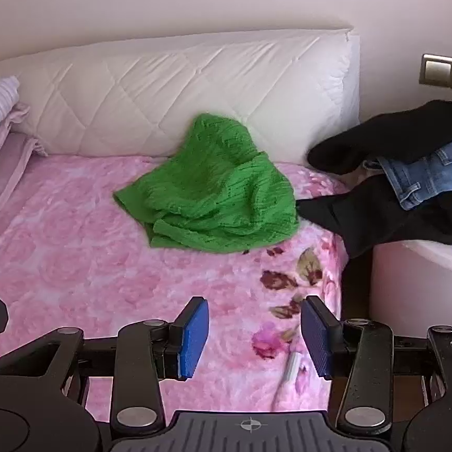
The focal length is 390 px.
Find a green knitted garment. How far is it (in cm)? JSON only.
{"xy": [218, 197], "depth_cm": 70.5}
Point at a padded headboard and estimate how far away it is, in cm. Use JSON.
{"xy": [128, 97], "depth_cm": 88.2}
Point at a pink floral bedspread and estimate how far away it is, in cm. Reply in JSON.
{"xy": [64, 256], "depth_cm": 76.3}
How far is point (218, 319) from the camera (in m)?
0.62
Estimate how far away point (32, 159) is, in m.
1.03
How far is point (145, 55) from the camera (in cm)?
86.5
